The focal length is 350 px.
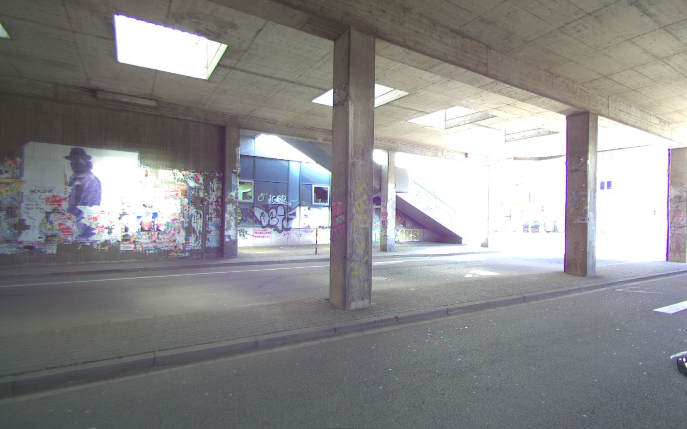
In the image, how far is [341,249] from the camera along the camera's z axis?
5.30m

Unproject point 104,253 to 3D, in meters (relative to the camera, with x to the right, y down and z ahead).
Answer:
(-7.25, 1.06, 10.56)

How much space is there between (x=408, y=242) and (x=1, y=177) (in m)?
15.9

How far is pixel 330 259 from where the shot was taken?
18.2 ft

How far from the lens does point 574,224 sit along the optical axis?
913 cm

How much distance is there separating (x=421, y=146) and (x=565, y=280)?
33.8 feet

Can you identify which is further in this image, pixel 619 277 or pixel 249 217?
pixel 249 217

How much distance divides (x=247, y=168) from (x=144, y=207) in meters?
5.73

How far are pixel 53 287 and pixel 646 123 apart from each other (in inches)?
638

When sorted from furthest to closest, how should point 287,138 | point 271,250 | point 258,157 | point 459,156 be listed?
point 459,156
point 258,157
point 287,138
point 271,250

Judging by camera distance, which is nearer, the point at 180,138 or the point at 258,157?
the point at 180,138

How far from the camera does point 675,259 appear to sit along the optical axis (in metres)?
12.3

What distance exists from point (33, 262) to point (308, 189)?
10.8 metres

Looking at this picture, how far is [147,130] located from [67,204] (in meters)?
3.04

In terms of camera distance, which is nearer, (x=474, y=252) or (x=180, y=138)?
(x=180, y=138)

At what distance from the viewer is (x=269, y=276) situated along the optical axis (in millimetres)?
8713

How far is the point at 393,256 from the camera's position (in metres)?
13.9

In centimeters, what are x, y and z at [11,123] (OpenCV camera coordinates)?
(-899, -242, 947)

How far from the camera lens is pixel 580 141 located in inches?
354

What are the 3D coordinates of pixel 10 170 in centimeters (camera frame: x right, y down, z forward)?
(-904, -120, 948)

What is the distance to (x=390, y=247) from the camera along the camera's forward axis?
1600 centimetres

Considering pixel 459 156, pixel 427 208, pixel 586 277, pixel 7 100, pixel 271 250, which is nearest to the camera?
pixel 586 277

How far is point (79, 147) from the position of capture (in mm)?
10280
